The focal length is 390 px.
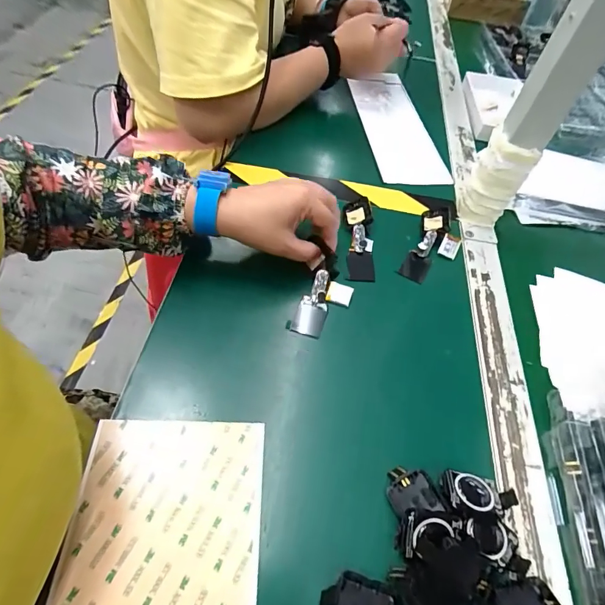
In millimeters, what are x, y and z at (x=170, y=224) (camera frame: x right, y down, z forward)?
(-116, -69, 344)

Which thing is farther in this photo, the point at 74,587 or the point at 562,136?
the point at 562,136

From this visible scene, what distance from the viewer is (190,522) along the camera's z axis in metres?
0.266

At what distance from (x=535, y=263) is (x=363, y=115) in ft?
1.125

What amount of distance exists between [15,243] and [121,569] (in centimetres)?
24.0

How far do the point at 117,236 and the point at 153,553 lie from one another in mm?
245

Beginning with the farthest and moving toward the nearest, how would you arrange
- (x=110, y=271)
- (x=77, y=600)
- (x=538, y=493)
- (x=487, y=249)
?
(x=110, y=271) → (x=487, y=249) → (x=538, y=493) → (x=77, y=600)

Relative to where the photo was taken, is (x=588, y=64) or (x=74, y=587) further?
(x=588, y=64)

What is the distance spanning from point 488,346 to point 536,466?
110mm

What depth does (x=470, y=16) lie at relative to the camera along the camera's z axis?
3.041 feet

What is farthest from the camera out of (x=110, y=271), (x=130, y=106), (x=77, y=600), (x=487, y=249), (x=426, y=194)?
(x=110, y=271)

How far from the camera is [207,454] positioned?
0.291 meters

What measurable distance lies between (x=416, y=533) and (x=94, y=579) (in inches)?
8.13

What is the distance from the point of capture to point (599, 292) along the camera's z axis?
0.441 metres

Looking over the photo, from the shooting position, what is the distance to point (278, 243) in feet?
1.183

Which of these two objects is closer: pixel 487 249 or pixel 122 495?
pixel 122 495

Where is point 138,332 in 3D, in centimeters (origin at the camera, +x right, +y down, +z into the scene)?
(-51.1, 9.4, 121.9)

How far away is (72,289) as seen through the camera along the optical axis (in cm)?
119.8

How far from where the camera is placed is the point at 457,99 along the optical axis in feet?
2.173

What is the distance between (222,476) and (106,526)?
0.260 ft

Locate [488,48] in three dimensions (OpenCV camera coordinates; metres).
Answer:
(0.379, -0.519, 0.799)

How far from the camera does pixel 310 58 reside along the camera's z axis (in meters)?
0.544

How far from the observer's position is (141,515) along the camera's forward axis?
26.6cm
